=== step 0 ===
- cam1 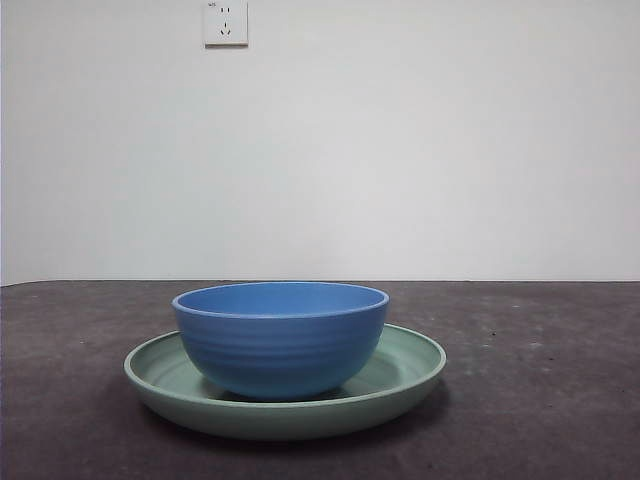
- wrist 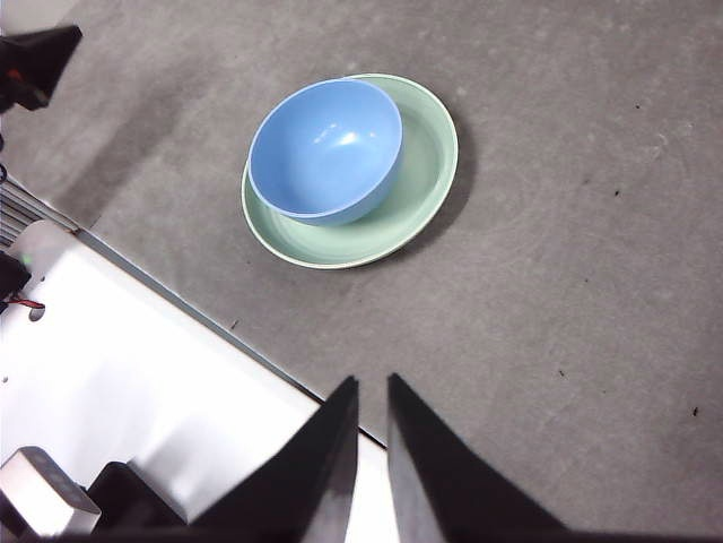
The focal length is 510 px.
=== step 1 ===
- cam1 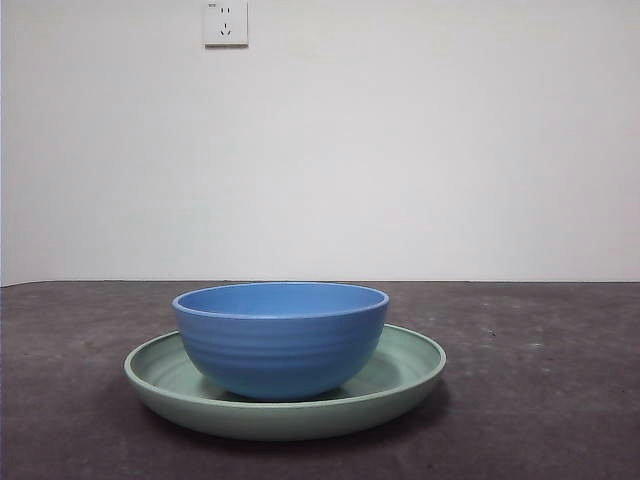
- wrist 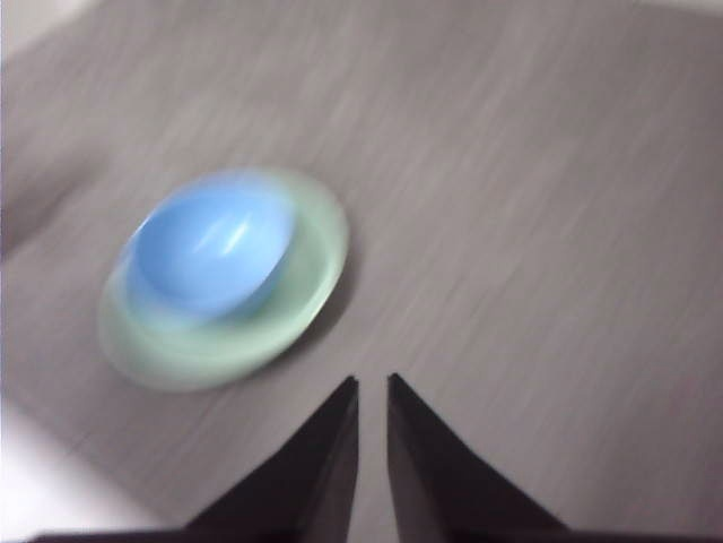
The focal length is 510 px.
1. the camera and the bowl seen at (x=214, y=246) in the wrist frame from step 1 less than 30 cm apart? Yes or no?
No
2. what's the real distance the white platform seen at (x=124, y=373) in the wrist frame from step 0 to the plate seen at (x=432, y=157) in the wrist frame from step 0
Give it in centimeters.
32.8 cm
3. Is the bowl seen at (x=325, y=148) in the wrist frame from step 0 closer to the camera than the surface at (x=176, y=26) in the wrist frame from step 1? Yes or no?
Yes
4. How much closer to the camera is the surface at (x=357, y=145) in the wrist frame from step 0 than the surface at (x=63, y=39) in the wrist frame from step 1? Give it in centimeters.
29.2 cm
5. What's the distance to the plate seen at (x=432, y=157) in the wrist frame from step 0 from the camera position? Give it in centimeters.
44.1 cm
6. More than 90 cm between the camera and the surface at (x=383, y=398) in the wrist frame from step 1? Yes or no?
No
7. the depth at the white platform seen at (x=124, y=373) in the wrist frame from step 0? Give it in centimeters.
44.9 cm
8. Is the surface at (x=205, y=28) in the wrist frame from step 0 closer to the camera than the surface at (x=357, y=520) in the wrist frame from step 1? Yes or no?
No
